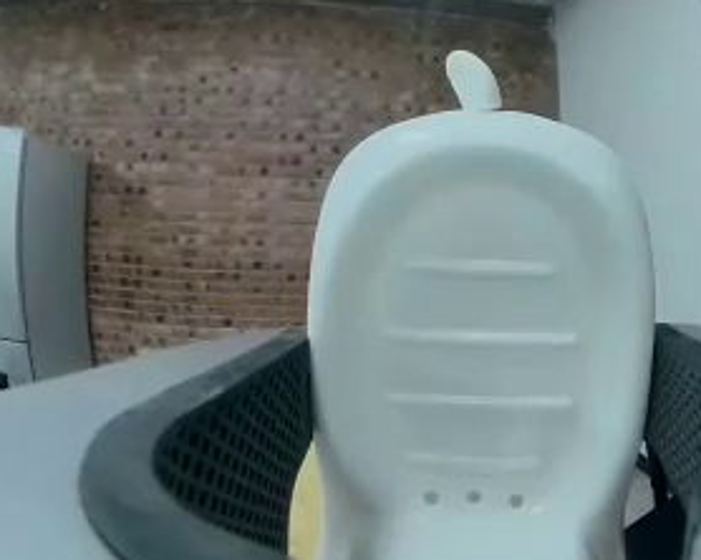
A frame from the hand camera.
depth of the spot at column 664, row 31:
0.90 m
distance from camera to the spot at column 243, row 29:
1.73 m
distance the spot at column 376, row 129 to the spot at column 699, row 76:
1.48 m
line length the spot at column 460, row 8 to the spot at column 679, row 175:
1.50 m
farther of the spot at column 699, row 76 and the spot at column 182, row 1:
the spot at column 182, row 1
